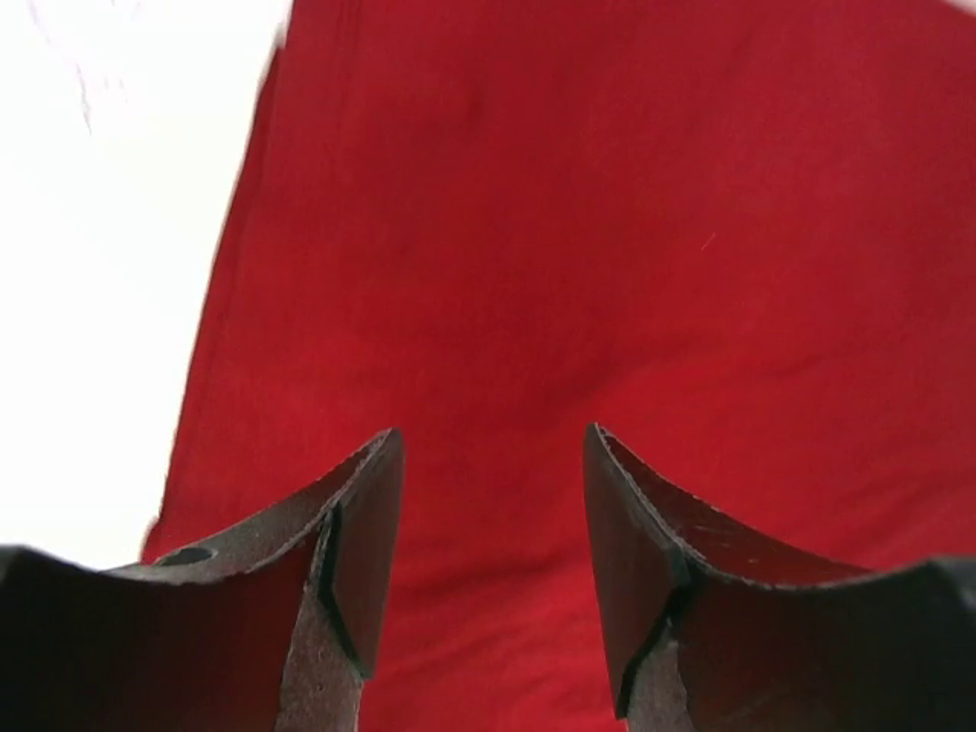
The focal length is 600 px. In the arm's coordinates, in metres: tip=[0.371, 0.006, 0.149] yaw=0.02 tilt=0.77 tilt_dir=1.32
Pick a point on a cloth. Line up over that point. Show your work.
Cloth: pixel (679, 224)
Spot straight below the gripper: (422, 368)
Gap right in the picture ≈ 0.126 m
Gap up in the picture ≈ 0.067 m
Picture right, in the arm's axes = (cos(yaw), sin(yaw)) = (cos(0.02), sin(0.02)) = (1.000, 0.020)
Picture up, in the arm's axes = (-sin(yaw), cos(yaw)) = (-0.020, 1.000)
Move = gap right × picture right + gap up × picture up = 0.126 × (1.000, 0.020) + 0.067 × (-0.020, 1.000) = (0.125, 0.070) m
Goal = tip + move = (0.371, 0.006) + (0.125, 0.070) = (0.496, 0.076) m
Distance to move = √(0.125² + 0.070²) = 0.143 m
Lined up before moving (within 0.02 m)? 0.143 ≥ 0.02, so no
